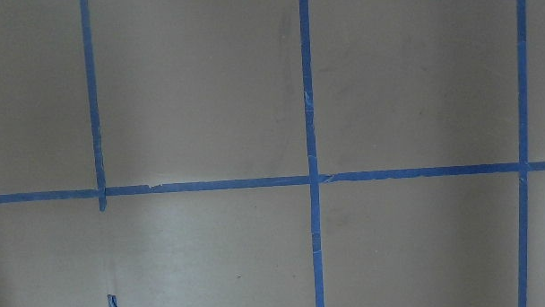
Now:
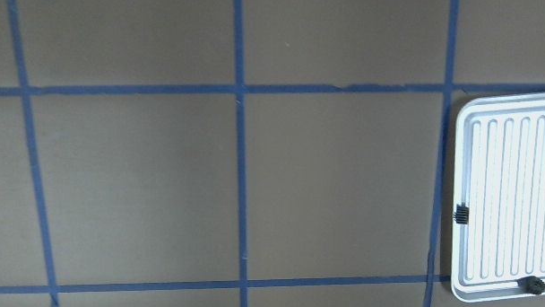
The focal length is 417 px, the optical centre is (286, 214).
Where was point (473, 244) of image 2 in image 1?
out of view
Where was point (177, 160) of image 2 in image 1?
[457, 239]
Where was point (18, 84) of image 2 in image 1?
[308, 173]
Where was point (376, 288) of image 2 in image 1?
out of view
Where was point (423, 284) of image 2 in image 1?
out of view
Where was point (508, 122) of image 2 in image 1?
out of view
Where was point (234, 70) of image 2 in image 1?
[518, 149]
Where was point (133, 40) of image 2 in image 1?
[421, 127]
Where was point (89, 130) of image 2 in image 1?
[372, 214]
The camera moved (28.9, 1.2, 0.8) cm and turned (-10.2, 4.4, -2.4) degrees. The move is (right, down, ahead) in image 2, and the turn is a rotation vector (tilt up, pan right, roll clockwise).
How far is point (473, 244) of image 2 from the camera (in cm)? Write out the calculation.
In image 1: out of view, so can't triangulate
Depth by eye ≈ 52.8 cm
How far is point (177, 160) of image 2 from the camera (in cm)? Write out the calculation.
In image 1: (457, 239)
Lens distortion: small
Without the rotation = (457, 239) rotated by (10.2, -4.4, 2.4) degrees = (422, 171)
Parallax in x = 422 − 177 = 245 px
Pixels from centre = 422 − 286 = 136 px
Depth = (focal length × move right − pixels from centre × move ahead) / parallax = (417 × 28.9 − 136 × 0.8) / 245 = (12051.3 − 108.8) / 245 = 11942.5 / 245 = 48.7 cm
